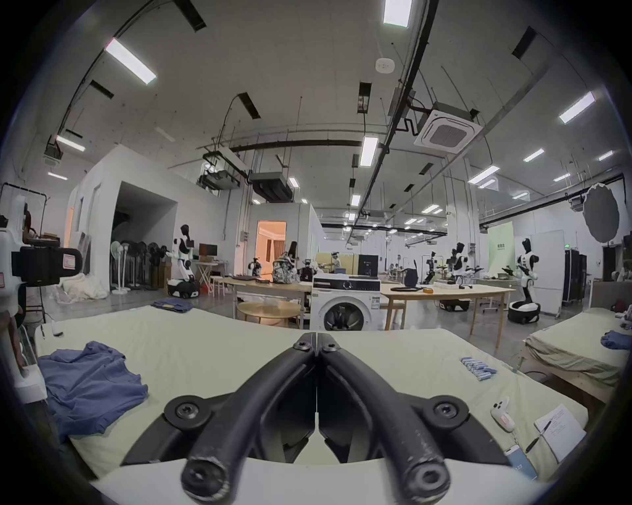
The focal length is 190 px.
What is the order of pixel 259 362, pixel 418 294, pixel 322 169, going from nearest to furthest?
pixel 259 362 → pixel 418 294 → pixel 322 169

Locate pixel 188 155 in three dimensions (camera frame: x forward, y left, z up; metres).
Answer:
(6.032, 5.421, 4.120)

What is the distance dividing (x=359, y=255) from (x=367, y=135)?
5681mm

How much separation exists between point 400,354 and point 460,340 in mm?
428

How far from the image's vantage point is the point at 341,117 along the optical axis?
4717mm

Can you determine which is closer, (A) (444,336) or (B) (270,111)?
(A) (444,336)

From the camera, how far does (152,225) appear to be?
428.9 cm

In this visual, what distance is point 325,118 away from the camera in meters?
4.788

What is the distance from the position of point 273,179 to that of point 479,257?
743.6 centimetres

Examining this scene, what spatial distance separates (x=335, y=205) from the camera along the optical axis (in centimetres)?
919.1

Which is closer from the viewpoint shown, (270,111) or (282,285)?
(282,285)

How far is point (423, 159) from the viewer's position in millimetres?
6204

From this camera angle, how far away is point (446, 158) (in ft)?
18.510

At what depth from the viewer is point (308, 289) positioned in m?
1.623

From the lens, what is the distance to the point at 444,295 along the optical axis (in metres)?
1.448

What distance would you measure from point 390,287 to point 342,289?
67.5cm

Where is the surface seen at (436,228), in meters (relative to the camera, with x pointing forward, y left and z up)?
(7.265, -5.456, 1.098)

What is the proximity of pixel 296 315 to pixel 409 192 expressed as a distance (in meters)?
9.213

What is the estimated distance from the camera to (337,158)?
7.169 meters

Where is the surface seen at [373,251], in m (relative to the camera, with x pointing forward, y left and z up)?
(8.223, -2.623, 0.046)

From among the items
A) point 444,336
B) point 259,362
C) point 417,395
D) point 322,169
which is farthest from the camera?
point 322,169

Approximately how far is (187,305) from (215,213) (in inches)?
224.32

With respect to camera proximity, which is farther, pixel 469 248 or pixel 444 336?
pixel 469 248
